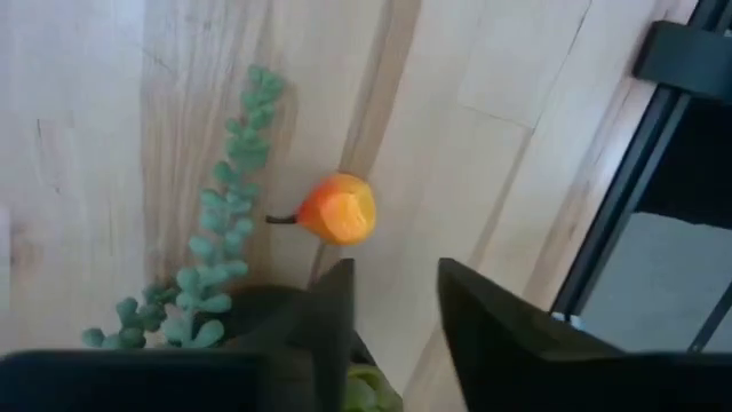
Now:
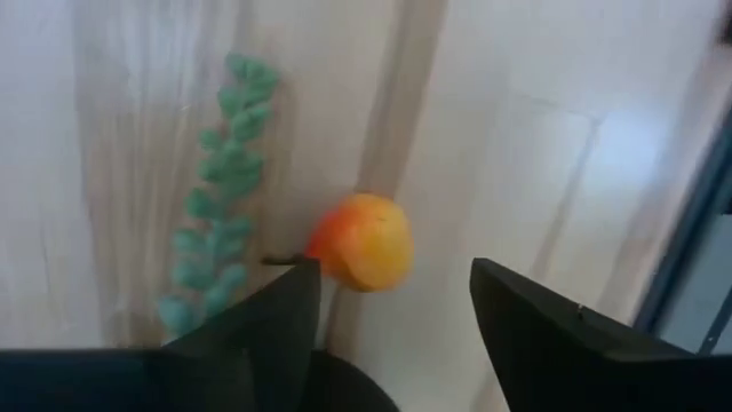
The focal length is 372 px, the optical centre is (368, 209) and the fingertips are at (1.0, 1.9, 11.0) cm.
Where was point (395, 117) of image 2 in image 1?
[370, 117]
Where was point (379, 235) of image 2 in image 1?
[349, 203]
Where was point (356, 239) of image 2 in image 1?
[334, 207]
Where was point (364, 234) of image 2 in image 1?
[339, 202]
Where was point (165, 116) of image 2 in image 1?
[201, 107]
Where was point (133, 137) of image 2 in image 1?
[177, 122]
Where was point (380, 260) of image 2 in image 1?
[351, 222]
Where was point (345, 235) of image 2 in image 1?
[327, 203]
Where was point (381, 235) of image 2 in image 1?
[351, 203]
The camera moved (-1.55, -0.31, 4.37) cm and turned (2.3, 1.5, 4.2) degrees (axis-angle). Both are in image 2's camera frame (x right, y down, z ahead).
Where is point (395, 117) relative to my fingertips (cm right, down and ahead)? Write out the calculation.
Match in image 1: (370, 117)
Lens distortion: small
Corrected for the turn = (370, 117) rotated by (-2.3, -1.5, -4.2) degrees = (354, 133)
Disparity in x = 354 − 395 = -41 px
Pixels from centre = 354 − 368 = -14 px
Depth = (focal length × move right − pixels from centre × move ahead) / disparity = (372 × (-1.55) − (-14) × 4.37) / (-41) = (-576.6 − (-61.18)) / (-41) = -515.42 / (-41) = 12.6 cm
Right of the camera = (x − centre x) × depth / focal length = (395 − 368) × 12.6 / 372 = 0.9 cm
Down from the camera = (y − centre y) × depth / focal length = (117 − 209) × 12.6 / 372 = -3.1 cm
Offset = (right, down, depth) − fingertips = (0.9, -3.1, 12.6) − (1.0, 1.9, 11.0) = (-0.1, -5.0, 1.6) cm
If I closed now, would that point be between the fingertips? no
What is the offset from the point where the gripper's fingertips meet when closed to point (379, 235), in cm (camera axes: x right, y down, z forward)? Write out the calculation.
Match in image 1: (349, 203)
Lens distortion: small
Corrected for the turn = (349, 203) rotated by (-2.3, -1.5, -4.2) degrees = (339, 220)
Disparity in x = 339 − 379 = -40 px
Pixels from centre = 339 − 368 = -29 px
Depth = (focal length × move right − pixels from centre × move ahead) / disparity = (372 × (-1.55) − (-29) × 4.37) / (-40) = (-576.6 − (-126.73)) / (-40) = -449.87 / (-40) = 11.2 cm
Right of the camera = (x − centre x) × depth / focal length = (379 − 368) × 11.2 / 372 = 0.3 cm
Down from the camera = (y − centre y) × depth / focal length = (235 − 209) × 11.2 / 372 = 0.8 cm
Offset = (right, down, depth) − fingertips = (0.3, 0.8, 11.2) − (1.0, 1.9, 11.0) = (-0.7, -1.1, 0.2) cm
If I closed now, would that point be between the fingertips? maybe
